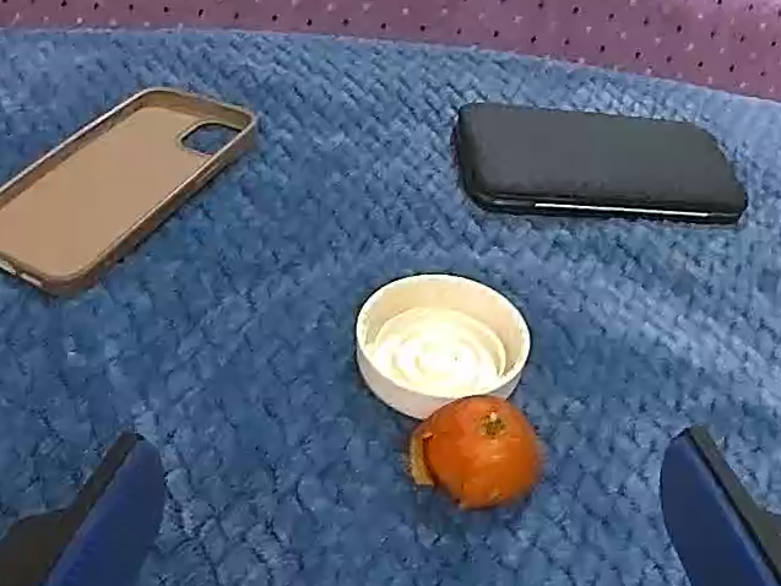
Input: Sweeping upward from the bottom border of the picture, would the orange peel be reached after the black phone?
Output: no
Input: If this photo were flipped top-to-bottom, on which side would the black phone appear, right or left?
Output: right
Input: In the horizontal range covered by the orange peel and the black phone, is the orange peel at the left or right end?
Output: left
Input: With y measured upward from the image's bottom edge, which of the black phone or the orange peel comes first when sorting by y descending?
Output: the black phone
